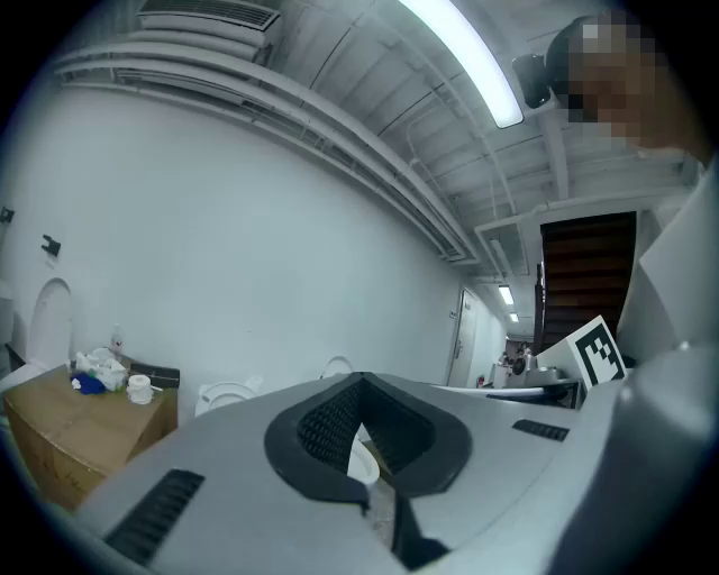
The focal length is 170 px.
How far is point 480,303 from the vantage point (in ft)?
10.801

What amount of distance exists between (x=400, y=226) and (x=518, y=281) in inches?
107.56

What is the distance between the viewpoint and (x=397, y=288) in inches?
69.29

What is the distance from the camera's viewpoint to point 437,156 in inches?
49.98

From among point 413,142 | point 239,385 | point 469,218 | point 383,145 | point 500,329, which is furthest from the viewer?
point 500,329

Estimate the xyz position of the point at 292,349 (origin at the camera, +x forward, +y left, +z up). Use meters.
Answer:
(1.111, 0.475, -0.435)

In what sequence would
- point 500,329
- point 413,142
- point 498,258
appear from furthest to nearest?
point 500,329 → point 498,258 → point 413,142

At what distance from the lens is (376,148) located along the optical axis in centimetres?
105.3

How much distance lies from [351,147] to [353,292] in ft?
3.832

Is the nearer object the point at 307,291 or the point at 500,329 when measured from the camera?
the point at 307,291

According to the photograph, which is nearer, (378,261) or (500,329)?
(378,261)

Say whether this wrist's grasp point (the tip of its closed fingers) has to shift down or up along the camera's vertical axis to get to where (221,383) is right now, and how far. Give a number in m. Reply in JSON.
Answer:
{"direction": "down", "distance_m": 0.404}

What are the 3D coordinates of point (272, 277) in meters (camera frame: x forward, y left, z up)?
(1.062, 0.587, 0.069)

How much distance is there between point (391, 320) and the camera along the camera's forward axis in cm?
168.8

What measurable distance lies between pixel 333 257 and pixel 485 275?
292.1cm

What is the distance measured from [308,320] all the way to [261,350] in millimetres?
385

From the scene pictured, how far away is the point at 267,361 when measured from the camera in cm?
100.4

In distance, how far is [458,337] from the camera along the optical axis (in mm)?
2583

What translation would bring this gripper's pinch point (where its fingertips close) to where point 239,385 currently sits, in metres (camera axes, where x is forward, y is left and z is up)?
(0.552, 0.598, -0.427)

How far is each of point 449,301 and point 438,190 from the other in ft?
5.364

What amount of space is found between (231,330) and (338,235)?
105.6 cm

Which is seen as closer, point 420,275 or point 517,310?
point 420,275

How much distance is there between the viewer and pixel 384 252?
65.95 inches

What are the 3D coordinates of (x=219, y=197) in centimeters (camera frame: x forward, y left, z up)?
(84.9, 92.6, 60.3)

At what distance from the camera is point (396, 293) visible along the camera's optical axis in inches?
68.64

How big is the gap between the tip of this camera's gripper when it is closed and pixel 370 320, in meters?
1.441

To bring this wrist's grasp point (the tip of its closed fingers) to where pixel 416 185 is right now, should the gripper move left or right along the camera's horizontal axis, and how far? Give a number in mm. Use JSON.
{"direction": "right", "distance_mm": 478}
